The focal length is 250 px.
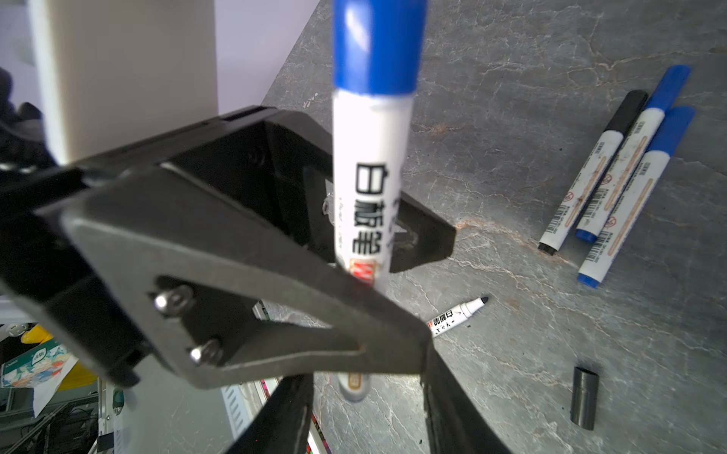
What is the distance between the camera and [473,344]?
0.754 feet

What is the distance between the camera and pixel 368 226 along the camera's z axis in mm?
52

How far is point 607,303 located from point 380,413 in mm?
221

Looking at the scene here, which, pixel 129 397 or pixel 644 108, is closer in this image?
pixel 644 108

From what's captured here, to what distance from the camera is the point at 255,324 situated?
3.44 inches

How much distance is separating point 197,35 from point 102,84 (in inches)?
1.23

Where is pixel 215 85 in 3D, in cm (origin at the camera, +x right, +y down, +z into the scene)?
(-5.7, -4.7, 9.6)

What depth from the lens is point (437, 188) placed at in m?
0.284

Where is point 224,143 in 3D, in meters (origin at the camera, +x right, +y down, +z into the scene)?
(-0.048, -0.023, 0.084)

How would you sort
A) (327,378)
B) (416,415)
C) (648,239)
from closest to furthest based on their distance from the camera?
(648,239) → (416,415) → (327,378)

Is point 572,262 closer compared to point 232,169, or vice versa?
point 232,169

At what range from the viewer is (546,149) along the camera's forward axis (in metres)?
0.234

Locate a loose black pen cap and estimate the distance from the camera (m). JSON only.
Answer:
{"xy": [585, 396], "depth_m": 0.176}

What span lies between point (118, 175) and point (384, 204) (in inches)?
2.61

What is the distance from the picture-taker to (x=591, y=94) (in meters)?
0.226

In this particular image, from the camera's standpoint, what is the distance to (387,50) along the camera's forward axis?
0.036 m

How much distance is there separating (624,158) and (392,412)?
0.288 m

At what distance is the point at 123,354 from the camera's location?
0.249 feet
